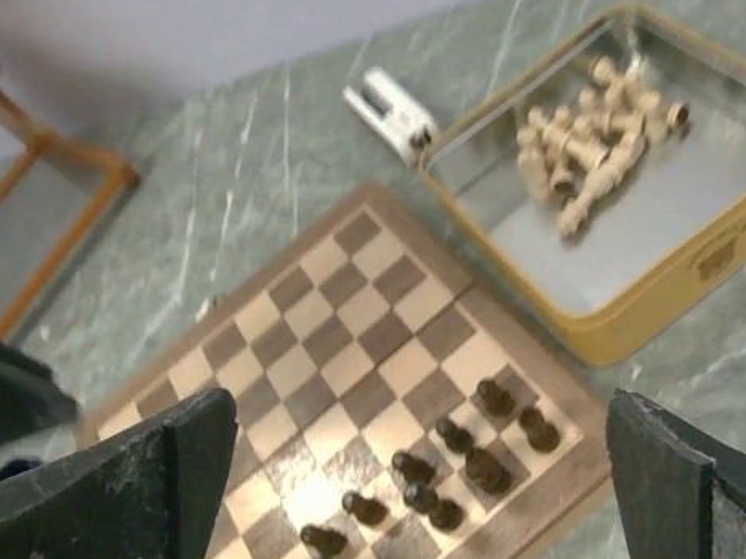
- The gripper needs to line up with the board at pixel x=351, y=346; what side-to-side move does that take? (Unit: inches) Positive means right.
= -2.2
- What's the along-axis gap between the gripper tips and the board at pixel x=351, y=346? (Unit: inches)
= 7.6
